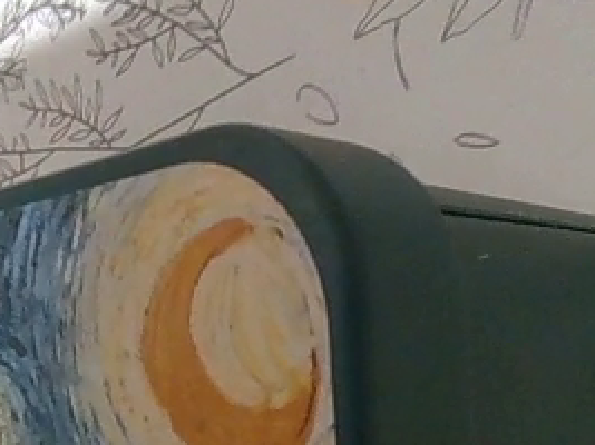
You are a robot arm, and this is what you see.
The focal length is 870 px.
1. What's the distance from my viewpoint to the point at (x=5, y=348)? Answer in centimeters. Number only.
8.6
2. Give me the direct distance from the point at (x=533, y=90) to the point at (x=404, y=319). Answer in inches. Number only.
3.1
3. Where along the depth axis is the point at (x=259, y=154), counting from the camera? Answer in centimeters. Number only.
6.7
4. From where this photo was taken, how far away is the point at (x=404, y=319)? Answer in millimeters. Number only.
65
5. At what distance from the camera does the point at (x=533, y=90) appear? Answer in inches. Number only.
5.3
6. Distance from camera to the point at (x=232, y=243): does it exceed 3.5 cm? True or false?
True
